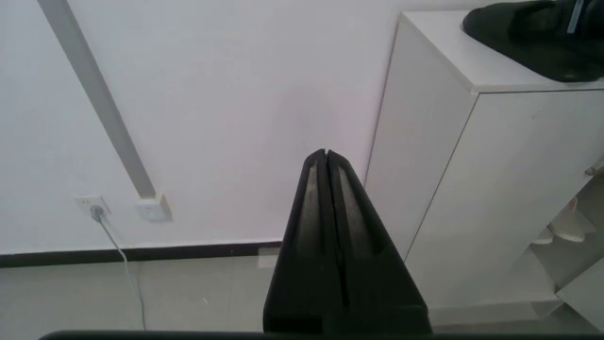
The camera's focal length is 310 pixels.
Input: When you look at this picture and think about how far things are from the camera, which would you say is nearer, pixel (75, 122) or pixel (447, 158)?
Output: pixel (447, 158)
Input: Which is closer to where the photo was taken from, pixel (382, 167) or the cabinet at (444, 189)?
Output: cabinet at (444, 189)
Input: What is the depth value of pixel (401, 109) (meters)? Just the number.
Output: 0.523
